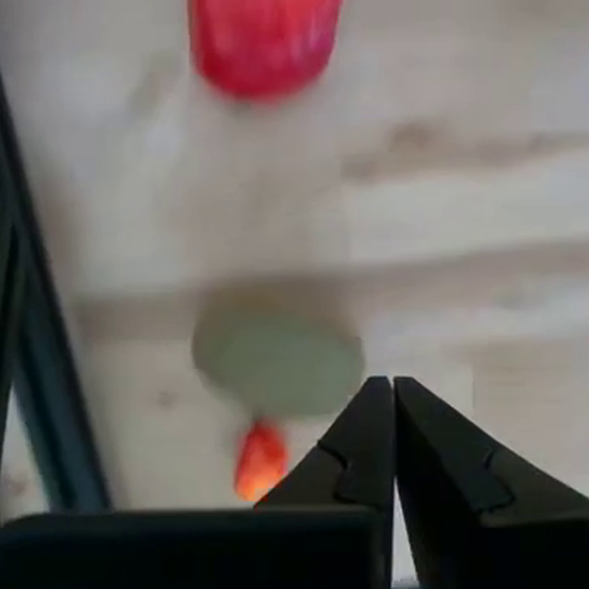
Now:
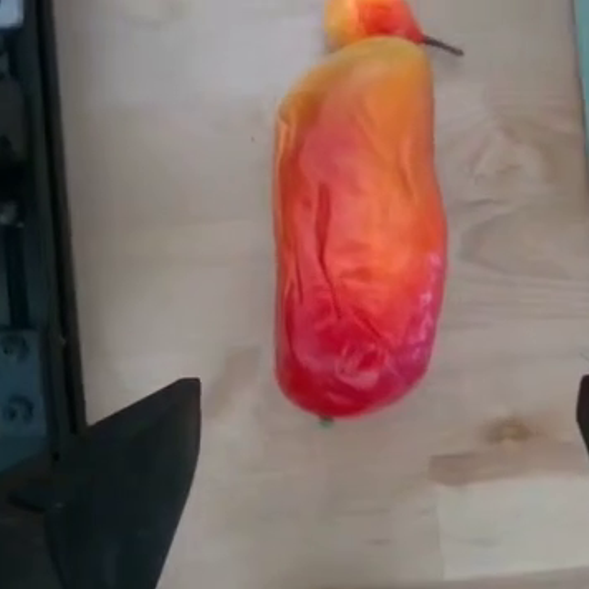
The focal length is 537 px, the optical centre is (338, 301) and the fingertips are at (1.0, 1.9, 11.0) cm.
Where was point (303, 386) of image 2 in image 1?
[221, 71]
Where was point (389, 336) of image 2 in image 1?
[295, 21]
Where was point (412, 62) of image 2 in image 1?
out of view
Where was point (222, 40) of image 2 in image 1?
out of view
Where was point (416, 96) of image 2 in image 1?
out of view
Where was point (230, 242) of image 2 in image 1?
out of view
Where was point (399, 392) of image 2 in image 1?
[307, 80]
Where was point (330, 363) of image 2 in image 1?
[243, 49]
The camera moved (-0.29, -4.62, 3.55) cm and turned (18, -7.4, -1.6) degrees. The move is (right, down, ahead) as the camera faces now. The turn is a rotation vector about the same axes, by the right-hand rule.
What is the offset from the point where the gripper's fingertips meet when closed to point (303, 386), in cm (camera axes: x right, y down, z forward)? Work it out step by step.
In image 1: (221, 71)
Lens distortion: small
Corrected for the turn = (221, 71) rotated by (-18, 7.4, 1.6) degrees = (302, 253)
Parallax in y = 253 - 386 = -133 px
Pixels from centre = 253 - 301 = -48 px
Depth = (focal length * move down - pixels from centre * move ahead) / parallax = (537 * (-4.62) - (-48) * 3.55) / (-133) = (-2480.94 - (-170.4)) / (-133) = -2310.54 / (-133) = 17.4 cm
Right of the camera = (x - centre x) * depth / focal length = (303 - 338) * 17.4 / 537 = -1.1 cm
Down from the camera = (y - centre y) * depth / focal length = (386 - 301) * 17.4 / 537 = 2.8 cm
Offset = (right, down, depth) - fingertips = (-1.1, 2.8, 17.4) - (1.0, 1.9, 11.0) = (-2.1, 0.9, 6.4) cm
Between the fingers? no
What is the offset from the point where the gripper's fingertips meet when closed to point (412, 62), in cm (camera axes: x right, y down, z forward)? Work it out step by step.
In image 1: out of view, so can't triangulate
Depth: about 17.1 cm
Right of the camera = (x - centre x) * depth / focal length = (412 - 338) * 17.1 / 537 = 2.4 cm
Down from the camera = (y - centre y) * depth / focal length = (62 - 301) * 17.1 / 537 = -7.6 cm
Offset = (right, down, depth) - fingertips = (2.4, -7.6, 17.1) - (1.0, 1.9, 11.0) = (1.4, -9.5, 6.1) cm
Between the fingers? no
